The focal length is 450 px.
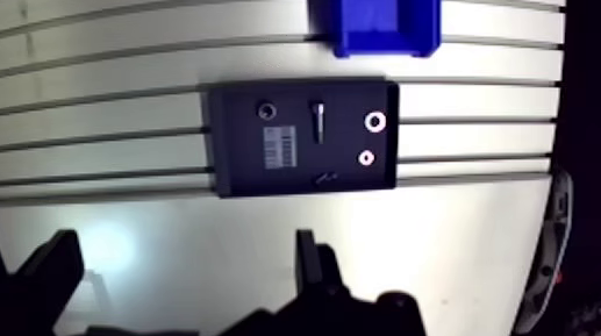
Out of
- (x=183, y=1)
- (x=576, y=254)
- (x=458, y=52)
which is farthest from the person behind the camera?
(x=576, y=254)

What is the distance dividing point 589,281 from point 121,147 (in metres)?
2.23

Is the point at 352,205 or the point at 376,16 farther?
the point at 352,205

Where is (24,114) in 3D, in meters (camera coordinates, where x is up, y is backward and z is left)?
(0.072, -0.482, 0.345)

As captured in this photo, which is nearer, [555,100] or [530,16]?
[530,16]

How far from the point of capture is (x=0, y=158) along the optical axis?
499mm

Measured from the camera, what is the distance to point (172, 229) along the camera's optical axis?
1.779 ft

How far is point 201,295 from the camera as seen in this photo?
1.913 ft

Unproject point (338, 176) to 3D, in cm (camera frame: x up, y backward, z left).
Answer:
(-1.0, -53.7, -4.6)

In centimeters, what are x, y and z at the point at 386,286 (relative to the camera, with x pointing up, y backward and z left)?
(-16.3, -59.7, -12.1)

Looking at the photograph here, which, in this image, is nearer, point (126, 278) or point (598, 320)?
point (126, 278)

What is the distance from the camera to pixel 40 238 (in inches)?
21.06

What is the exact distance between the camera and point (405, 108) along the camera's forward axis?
0.52 meters

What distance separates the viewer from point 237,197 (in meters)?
0.51

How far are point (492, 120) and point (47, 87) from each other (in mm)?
559

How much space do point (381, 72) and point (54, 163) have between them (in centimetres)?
42.1

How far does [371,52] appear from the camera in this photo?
0.46 m

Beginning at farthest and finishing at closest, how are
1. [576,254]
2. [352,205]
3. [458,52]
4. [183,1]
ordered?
[576,254] > [352,205] > [458,52] > [183,1]

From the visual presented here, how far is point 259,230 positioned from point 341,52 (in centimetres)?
24.3

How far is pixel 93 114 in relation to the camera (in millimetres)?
492

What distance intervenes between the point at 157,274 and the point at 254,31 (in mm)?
339

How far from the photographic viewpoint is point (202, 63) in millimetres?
483

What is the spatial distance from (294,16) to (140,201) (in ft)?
0.94
